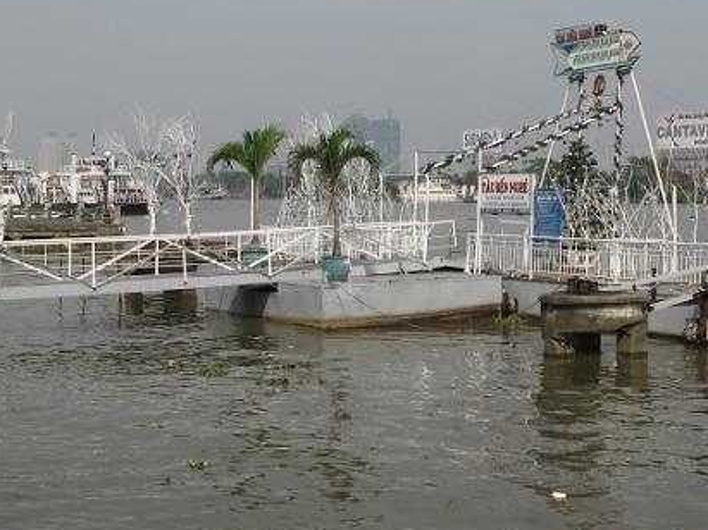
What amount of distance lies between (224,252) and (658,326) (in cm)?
1218

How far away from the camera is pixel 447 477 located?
45.7ft

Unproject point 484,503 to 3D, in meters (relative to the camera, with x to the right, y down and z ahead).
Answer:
(1.43, 2.60, 12.71)

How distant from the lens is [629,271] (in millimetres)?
29637

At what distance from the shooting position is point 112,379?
21.5m

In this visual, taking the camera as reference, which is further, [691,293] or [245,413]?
[691,293]

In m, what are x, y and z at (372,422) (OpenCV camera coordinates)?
(0.29, 2.31, 17.25)

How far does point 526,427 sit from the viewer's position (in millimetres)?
16836

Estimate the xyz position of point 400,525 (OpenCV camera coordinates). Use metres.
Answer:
(0.49, 2.65, 11.98)

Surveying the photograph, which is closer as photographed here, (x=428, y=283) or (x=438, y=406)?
(x=438, y=406)

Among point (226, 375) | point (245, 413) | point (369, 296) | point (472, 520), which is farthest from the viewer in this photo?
point (369, 296)

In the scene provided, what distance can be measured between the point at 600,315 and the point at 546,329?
1.15 m

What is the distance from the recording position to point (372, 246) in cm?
3602

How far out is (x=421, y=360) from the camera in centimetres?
2347

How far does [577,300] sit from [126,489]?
37.3ft

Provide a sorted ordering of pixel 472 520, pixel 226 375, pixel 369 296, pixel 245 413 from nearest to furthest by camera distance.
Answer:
pixel 472 520, pixel 245 413, pixel 226 375, pixel 369 296

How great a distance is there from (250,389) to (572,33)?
57.7 ft

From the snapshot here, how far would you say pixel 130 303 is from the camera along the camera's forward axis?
3411 centimetres

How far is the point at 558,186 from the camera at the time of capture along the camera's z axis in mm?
33628

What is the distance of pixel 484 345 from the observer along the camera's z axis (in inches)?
1016

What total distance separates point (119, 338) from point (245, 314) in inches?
151

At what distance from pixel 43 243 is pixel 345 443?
449 inches

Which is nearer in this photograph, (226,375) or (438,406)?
(438,406)
